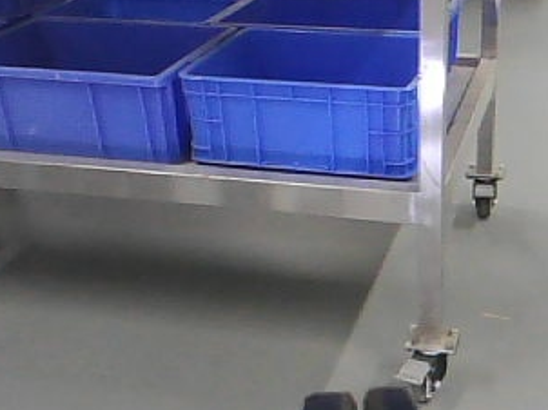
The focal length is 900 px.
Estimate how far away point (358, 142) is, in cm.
153.8
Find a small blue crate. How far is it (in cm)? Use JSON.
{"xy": [323, 102], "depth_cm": 151.8}
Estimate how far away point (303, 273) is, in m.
2.048
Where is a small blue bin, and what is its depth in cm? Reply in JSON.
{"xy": [113, 2], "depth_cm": 217.2}
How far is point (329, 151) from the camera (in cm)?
156.4
